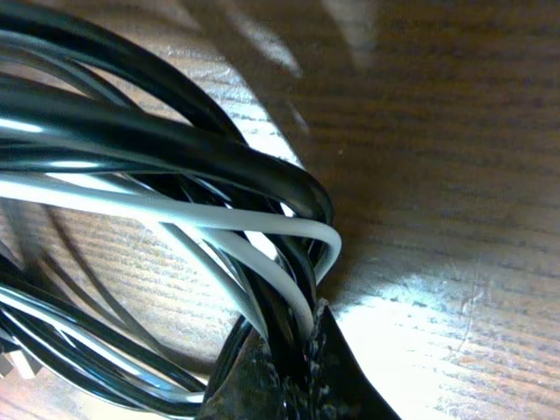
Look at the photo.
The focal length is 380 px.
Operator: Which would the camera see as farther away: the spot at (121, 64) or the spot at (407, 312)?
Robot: the spot at (407, 312)
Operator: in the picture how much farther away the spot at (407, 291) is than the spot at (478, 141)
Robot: 2.1 centimeters
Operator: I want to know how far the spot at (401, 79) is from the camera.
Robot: 6.7 centimeters
